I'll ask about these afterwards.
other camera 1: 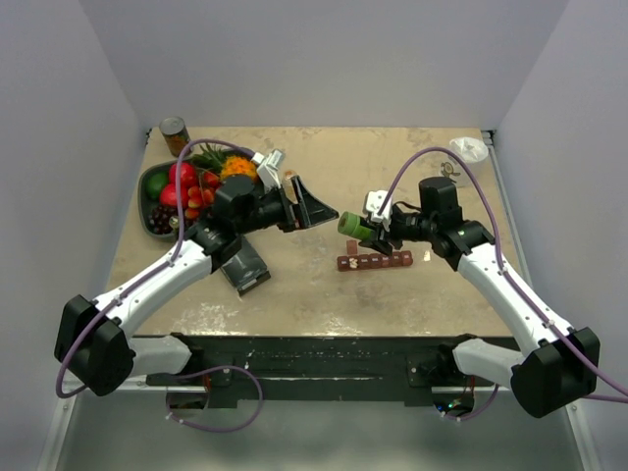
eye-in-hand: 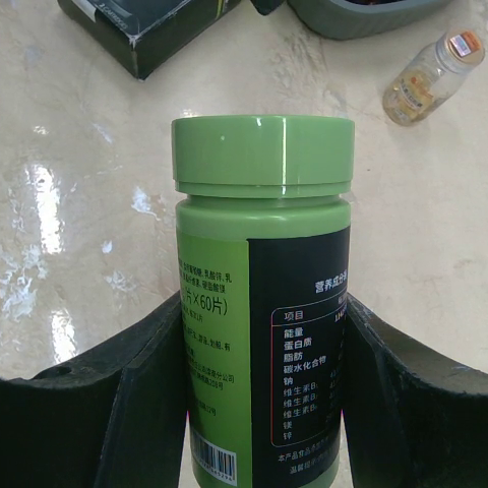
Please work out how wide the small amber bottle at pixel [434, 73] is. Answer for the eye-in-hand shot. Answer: That'd be about 48 millimeters.
